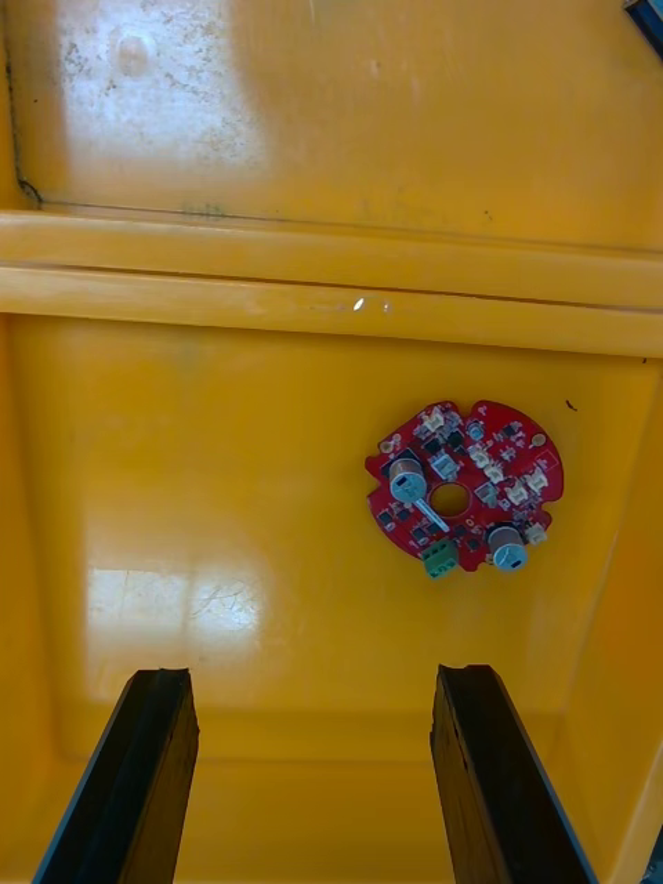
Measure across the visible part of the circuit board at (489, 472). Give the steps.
Physical size ≈ 9.1 cm
Edge pixels: (376, 520), (554, 445)
Size in pixels = √((554 − 376)² + (520 − 445)²) = 193 px
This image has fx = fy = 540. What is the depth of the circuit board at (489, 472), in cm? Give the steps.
Depth = focal length × physical size / size in pixels = 540 × 9.1 / 193 = 25.5 cm
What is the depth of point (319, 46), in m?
0.21
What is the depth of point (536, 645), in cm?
30.8
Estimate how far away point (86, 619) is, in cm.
29.0
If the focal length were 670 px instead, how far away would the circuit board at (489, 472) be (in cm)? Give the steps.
Depth = focal length × physical size / size in pixels = 670 × 9.1 / 193 = 31.6 cm
